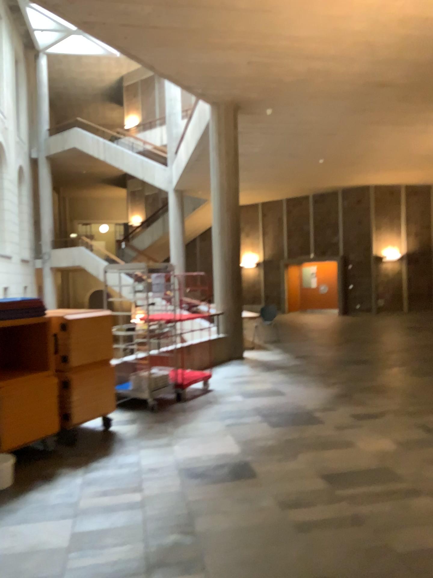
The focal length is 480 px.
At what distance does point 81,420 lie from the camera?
15.3 feet

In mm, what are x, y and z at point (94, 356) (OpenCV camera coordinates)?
(-1252, 708, 4852)

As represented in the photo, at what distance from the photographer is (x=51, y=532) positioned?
298 centimetres

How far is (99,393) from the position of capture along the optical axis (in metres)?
4.89

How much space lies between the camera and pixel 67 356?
15.0 feet

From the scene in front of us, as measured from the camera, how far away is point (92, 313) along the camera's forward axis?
15.6 feet

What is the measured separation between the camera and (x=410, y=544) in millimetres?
2752

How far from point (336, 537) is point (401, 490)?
87 cm

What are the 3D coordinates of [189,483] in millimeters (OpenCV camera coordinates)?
(-216, 1508, 3664)

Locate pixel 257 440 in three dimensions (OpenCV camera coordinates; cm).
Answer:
(38, 146, 455)

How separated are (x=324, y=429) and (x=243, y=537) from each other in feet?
6.82

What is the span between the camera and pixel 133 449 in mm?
4418

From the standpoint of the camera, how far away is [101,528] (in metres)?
3.02

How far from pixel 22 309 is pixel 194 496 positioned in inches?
87.6

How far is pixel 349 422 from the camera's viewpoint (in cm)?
488
